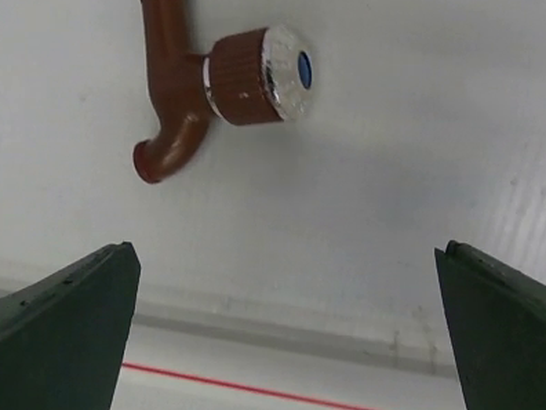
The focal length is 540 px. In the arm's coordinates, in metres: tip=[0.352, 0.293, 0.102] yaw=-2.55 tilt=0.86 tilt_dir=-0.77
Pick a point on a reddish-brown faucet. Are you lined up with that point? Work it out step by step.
Reddish-brown faucet: pixel (254, 79)
Going straight down, the gripper lands at: (335, 224)
Gap right in the picture ≈ -0.025 m
Gap up in the picture ≈ 0.058 m
Picture right, in the arm's axes = (cos(yaw), sin(yaw)) = (cos(-2.55), sin(-2.55)) = (-0.830, -0.558)
Picture up, in the arm's axes = (-sin(yaw), cos(yaw)) = (0.558, -0.830)
Move = gap right × picture right + gap up × picture up = -0.025 × (-0.830, -0.558) + 0.058 × (0.558, -0.830) = (0.053, -0.034) m
Target = tip + move = (0.352, 0.293) + (0.053, -0.034) = (0.405, 0.259) m
Length of the move = √(0.053² + (-0.034)²) = 0.063 m
Lined up (within 0.02 m)? 0.063 ≥ 0.02, so no
